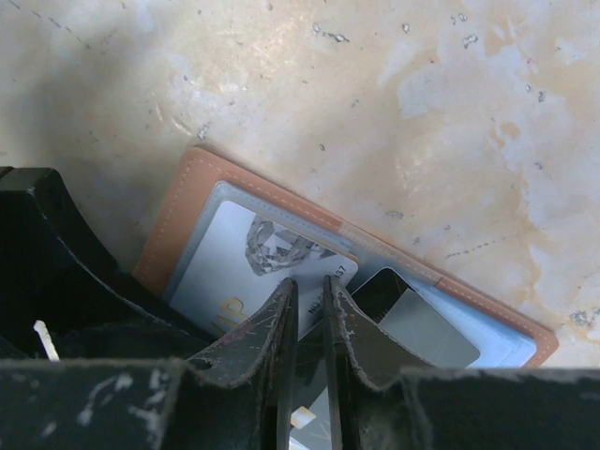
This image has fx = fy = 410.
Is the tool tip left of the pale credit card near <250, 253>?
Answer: no
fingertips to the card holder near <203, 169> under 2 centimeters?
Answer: no
